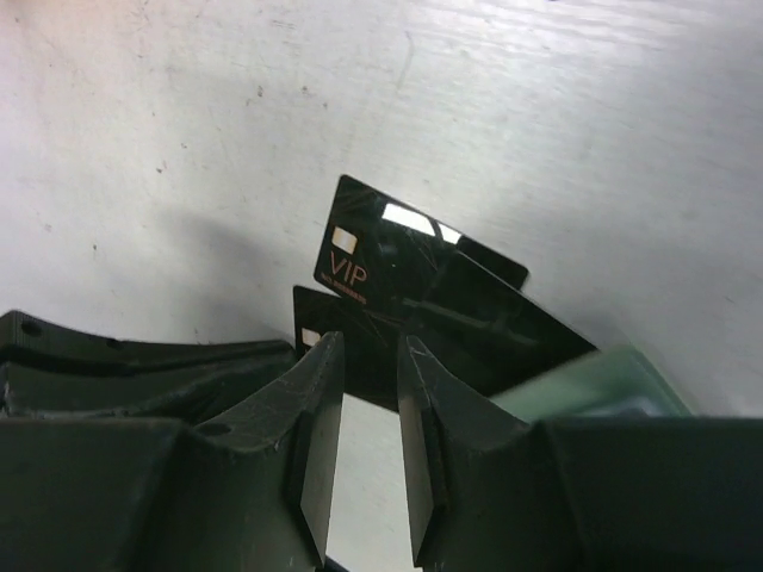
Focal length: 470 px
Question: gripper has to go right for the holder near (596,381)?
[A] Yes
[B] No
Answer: A

